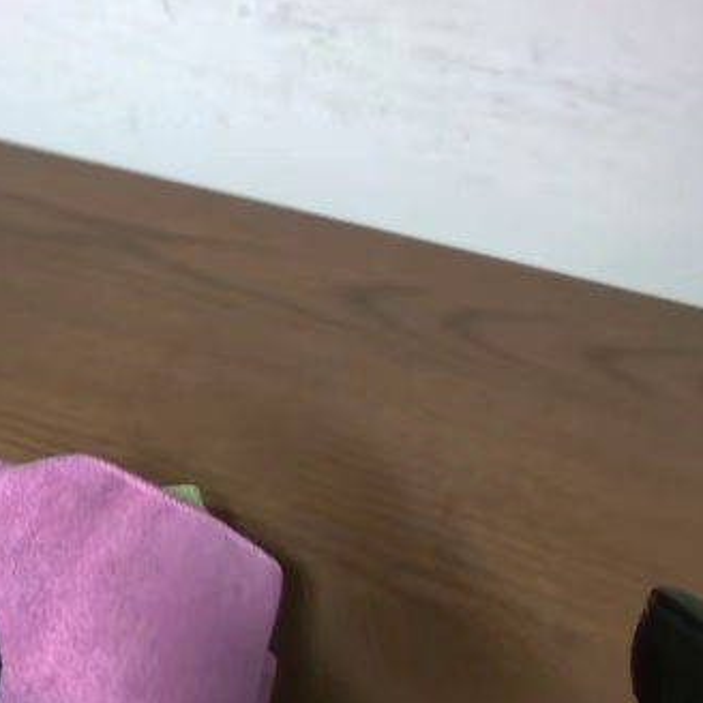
<question>How far does the TCP still need to travel forward to reach the level of the pink-purple cloth at pixel column 123, row 584? (Unit: meters) Leave out the unit.</question>
<answer>0.129</answer>
<question>Align with the pink-purple cloth at pixel column 123, row 584: left or right?</question>
<answer>left</answer>
